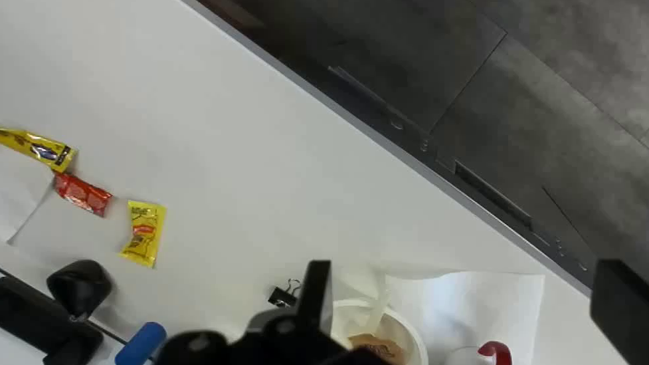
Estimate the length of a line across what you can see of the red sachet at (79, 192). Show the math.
True span ≈ 6.0 cm
Edges: (54, 181), (106, 205)
Span in the image = √((106 - 54)² + (205 - 181)²) = 57 px
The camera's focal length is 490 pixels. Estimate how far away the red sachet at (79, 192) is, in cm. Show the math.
Distance from the camera = focal length × true span / span in the image = 490 × 6.0 / 57 = 51.6 cm
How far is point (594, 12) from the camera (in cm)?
120.4
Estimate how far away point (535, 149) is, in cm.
134.2
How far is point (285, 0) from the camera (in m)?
1.266
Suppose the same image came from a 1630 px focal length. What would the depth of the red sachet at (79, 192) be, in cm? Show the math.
Distance from the camera = focal length × true span / span in the image = 1630 × 6.0 / 57 = 171.6 cm
